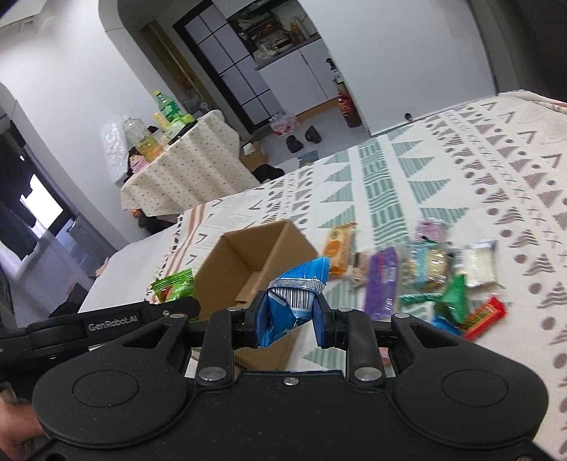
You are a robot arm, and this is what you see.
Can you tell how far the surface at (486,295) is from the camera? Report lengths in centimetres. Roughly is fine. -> Maybe 23 cm.
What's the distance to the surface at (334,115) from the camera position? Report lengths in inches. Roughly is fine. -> I'd estimate 91 in.
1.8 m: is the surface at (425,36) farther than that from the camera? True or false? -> false
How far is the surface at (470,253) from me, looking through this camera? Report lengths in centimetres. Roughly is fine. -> The surface at (470,253) sits about 25 cm away.
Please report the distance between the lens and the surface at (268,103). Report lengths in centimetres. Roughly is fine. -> Depth: 311 cm.
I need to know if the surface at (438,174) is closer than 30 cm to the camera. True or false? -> false
